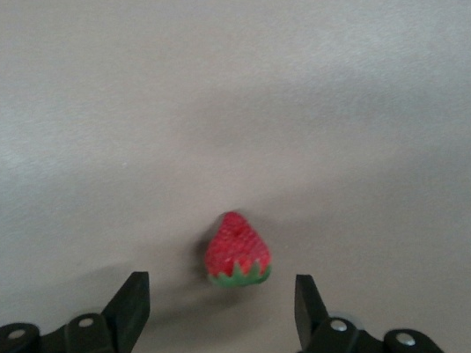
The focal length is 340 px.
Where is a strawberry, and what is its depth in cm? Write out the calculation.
Position in the image: (237, 255)
Endpoints: (212, 240), (269, 272)
Size in the image = sqrt((269 - 212)**2 + (272 - 240)**2) = 65 px
True size ~ 3.1 cm
Distance = focal length * true size / size in the image = 340 * 3.1 / 65 = 16.2 cm
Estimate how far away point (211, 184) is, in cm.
17.4
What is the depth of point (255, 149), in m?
0.175
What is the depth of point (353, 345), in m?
0.103
